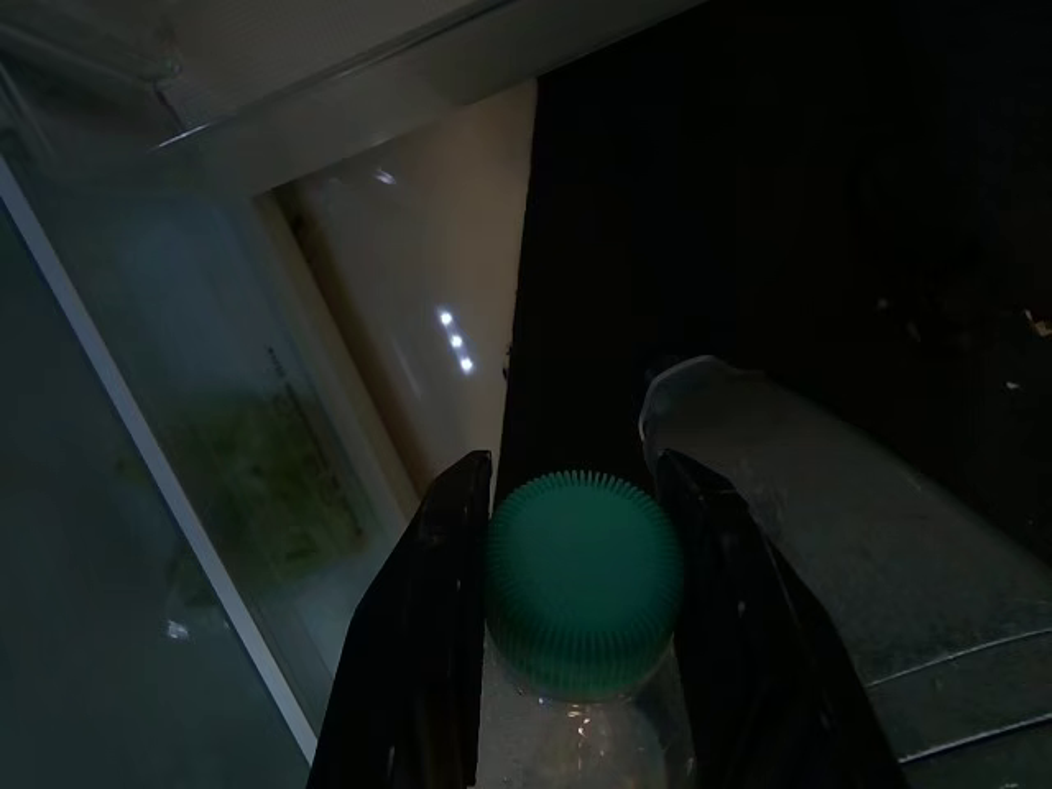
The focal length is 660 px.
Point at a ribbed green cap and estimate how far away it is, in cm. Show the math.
Location: (582, 549)
Endpoints: (584, 472), (584, 699)
Size in pixels = 699 - 472 = 227 px
True size ≈ 3.1 cm
Depth = focal length · true size / size in pixels = 660 · 3.1 / 227 = 9.0 cm
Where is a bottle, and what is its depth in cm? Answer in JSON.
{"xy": [582, 694], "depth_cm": 8.6}
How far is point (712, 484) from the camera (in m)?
0.094
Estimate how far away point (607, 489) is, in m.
0.097
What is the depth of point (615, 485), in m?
0.098
